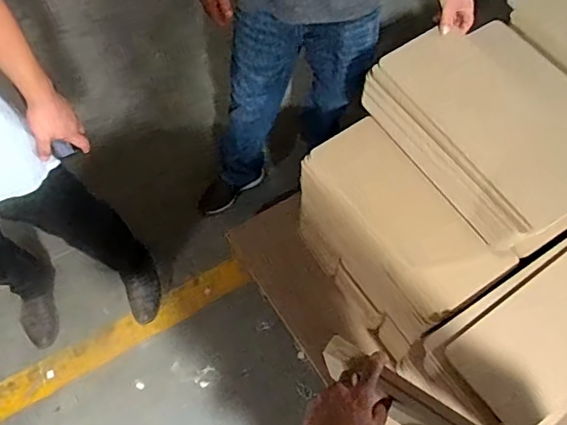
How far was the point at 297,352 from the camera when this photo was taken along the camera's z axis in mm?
1607

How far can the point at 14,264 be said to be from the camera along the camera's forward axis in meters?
1.538

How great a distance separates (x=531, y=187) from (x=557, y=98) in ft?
0.735

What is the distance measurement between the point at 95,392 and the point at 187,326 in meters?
0.337

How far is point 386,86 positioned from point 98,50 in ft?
4.740

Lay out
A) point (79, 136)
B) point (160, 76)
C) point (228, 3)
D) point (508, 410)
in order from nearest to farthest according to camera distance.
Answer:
1. point (508, 410)
2. point (79, 136)
3. point (228, 3)
4. point (160, 76)

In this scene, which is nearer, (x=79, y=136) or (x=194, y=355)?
(x=79, y=136)

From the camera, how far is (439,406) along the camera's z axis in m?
0.564

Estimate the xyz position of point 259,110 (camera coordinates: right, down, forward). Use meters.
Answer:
(-0.073, -0.312, 1.610)

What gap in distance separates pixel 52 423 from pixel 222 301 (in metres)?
0.623

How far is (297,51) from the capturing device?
1.472 meters

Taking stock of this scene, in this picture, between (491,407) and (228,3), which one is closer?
(491,407)

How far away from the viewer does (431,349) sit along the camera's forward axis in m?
0.996

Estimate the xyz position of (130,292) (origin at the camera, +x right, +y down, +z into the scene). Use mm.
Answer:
(-495, 264, 1665)

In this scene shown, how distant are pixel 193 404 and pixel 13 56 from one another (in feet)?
3.524

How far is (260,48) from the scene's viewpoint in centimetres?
140.9

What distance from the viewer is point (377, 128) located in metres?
1.286

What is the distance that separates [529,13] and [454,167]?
0.563 metres

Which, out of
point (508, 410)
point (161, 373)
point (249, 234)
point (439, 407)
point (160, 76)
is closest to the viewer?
point (439, 407)

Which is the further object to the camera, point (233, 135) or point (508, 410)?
point (233, 135)

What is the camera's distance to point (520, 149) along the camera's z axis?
50.75 inches

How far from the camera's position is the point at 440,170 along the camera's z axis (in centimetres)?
113.6

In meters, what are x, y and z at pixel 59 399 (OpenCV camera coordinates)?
(-0.686, 0.576, 1.551)
